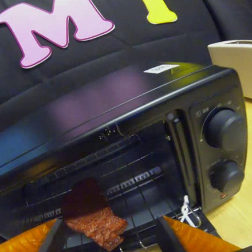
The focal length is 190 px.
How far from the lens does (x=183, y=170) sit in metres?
0.15

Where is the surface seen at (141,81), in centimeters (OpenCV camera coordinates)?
(1.5, -5.1, 18.1)

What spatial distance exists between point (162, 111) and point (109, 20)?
61.7 cm

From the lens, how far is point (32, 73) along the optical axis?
53.2 centimetres

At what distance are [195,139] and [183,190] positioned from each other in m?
0.06

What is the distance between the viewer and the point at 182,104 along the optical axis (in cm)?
12.5

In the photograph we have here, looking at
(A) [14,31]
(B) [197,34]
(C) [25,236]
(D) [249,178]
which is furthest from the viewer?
(B) [197,34]

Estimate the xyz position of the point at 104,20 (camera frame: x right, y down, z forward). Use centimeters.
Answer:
(-6.5, -43.0, 56.1)

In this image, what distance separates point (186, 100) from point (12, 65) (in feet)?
1.93

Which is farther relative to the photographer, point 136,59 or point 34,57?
point 136,59

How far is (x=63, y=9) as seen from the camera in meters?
0.50

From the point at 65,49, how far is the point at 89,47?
0.08 m

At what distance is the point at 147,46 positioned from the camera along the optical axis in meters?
0.64

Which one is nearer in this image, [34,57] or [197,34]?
[34,57]

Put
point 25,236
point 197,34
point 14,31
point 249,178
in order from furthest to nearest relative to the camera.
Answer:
point 197,34 → point 14,31 → point 249,178 → point 25,236

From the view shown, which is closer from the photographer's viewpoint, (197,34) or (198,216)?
(198,216)

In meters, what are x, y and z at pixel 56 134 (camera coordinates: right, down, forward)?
(-0.053, 0.007, 0.136)

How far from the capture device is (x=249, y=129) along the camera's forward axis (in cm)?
33.1

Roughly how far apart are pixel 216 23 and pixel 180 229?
1.03 metres

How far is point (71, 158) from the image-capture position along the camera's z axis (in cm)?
11.7

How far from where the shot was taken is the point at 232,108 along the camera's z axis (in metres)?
0.14

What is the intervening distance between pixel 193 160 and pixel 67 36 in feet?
1.95

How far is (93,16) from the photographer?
1.784 feet
